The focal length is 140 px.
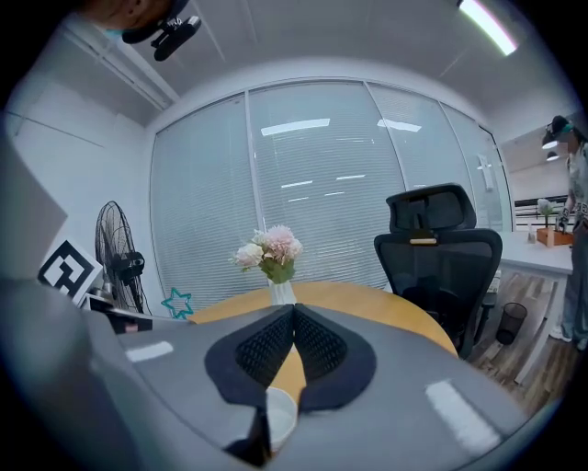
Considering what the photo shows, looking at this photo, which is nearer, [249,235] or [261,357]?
[261,357]

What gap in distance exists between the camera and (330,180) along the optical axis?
2.980ft

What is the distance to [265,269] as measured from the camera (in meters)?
0.321

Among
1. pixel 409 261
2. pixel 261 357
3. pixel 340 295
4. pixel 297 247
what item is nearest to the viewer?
pixel 261 357

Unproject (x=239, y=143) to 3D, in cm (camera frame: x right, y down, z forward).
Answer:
(-41.8, -70.8, 92.9)

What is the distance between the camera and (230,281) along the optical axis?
96.4 cm

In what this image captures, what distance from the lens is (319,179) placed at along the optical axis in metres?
0.911

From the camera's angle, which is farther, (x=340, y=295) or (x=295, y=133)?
(x=295, y=133)

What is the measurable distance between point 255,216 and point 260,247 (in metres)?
0.713

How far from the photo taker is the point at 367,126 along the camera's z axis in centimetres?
88.2

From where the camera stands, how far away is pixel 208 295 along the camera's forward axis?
976 mm

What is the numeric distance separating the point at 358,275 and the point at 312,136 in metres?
1.067

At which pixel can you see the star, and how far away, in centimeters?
(177, 303), 99.3 centimeters

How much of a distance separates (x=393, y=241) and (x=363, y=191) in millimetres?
513

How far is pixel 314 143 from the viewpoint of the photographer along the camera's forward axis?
2.967ft

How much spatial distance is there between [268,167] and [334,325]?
1023 mm

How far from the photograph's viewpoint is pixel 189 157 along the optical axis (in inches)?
37.52

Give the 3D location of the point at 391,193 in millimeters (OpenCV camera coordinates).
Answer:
(736, -311, 892)
